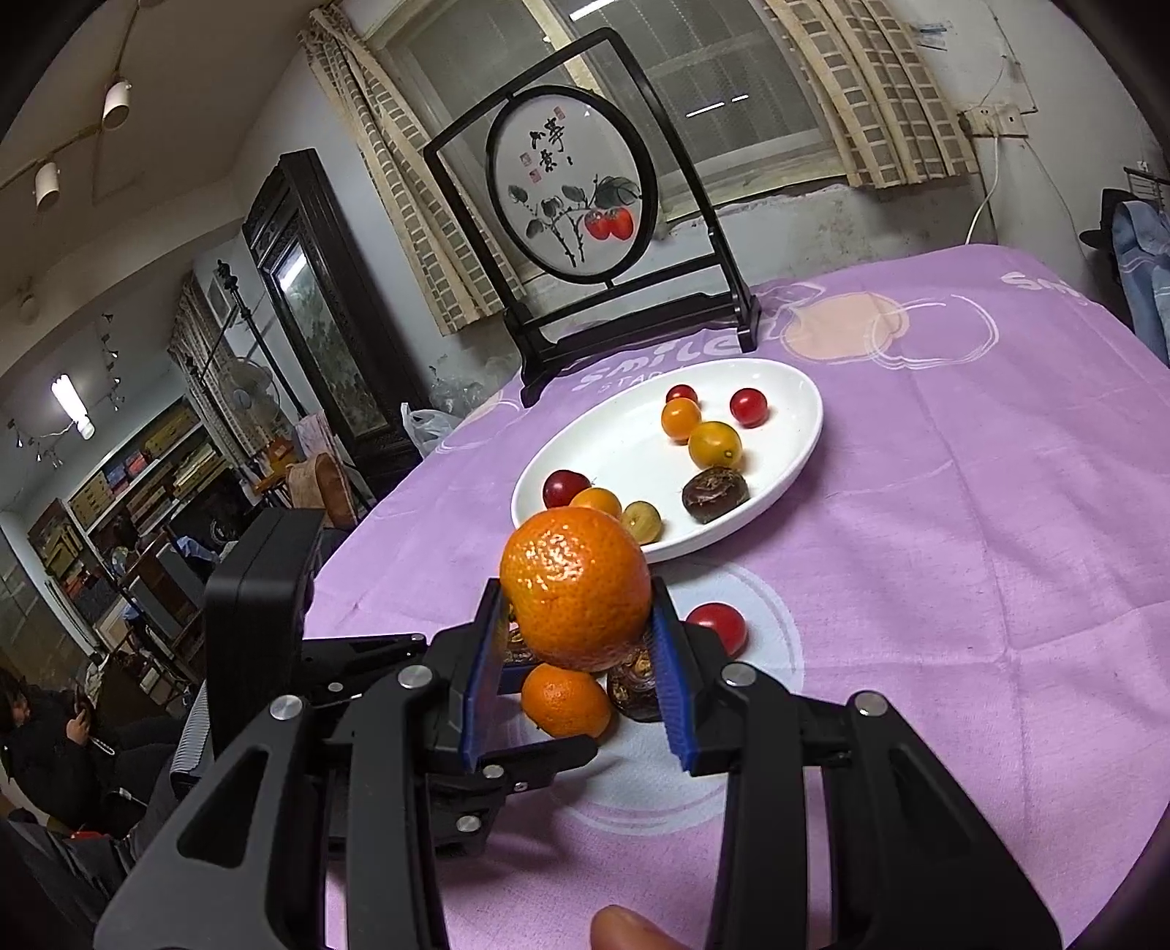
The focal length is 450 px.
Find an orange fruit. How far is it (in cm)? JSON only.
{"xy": [575, 575], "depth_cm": 10.7}
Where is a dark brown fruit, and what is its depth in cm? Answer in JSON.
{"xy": [716, 489], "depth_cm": 26.3}
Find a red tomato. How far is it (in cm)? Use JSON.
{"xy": [729, 621], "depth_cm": 19.7}
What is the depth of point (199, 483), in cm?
313.5
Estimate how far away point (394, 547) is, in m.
0.463
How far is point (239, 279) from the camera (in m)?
1.735
